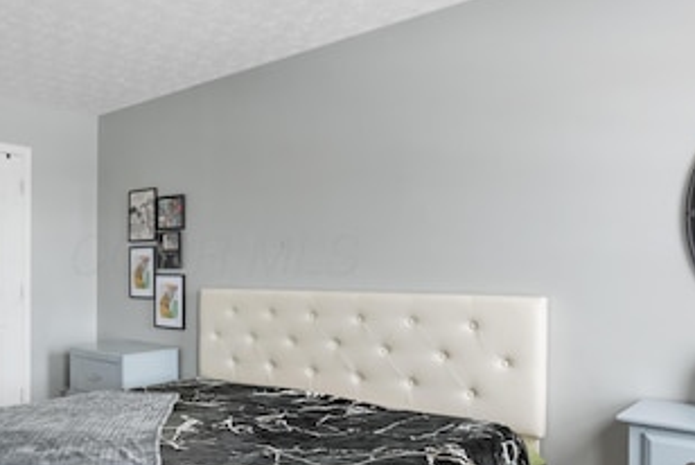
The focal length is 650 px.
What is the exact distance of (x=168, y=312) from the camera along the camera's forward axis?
422 cm

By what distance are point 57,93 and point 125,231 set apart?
1.06m

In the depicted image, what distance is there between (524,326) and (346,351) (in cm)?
87

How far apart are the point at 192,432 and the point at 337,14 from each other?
6.66ft

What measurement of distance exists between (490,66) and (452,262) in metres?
0.89

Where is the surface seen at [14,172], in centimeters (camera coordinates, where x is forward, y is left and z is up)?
(418, 230, 42)

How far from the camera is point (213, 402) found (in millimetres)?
2988

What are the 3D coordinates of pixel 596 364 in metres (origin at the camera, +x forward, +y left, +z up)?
(2.84, -0.96, -0.53)

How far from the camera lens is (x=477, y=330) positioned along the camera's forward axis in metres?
2.99

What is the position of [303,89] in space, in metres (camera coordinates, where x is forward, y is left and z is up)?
(3.69, 0.27, 0.79)

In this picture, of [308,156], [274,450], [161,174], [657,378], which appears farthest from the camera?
[161,174]

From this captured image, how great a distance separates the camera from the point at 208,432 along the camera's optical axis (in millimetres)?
2458

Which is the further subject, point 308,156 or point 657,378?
point 308,156

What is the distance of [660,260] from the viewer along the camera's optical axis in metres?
2.75

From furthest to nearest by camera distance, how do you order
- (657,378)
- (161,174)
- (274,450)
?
(161,174) → (657,378) → (274,450)

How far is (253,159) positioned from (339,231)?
763 mm

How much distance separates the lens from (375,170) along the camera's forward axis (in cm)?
343

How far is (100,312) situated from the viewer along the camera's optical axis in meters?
4.68

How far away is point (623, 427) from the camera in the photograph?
280cm

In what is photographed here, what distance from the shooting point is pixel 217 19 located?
3.12 m

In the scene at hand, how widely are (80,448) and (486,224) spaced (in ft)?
6.49

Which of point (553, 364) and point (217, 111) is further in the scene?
point (217, 111)

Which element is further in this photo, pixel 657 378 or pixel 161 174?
pixel 161 174
